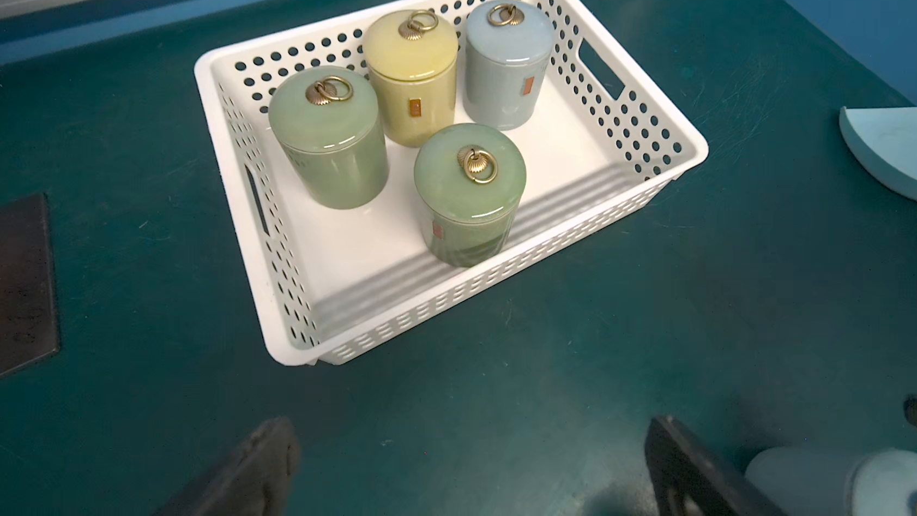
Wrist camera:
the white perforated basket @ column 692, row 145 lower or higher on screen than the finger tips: higher
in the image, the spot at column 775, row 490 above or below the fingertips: below
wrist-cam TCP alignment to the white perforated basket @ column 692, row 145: right: 0.174m, then up: 0.005m
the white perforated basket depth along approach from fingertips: 0.219m
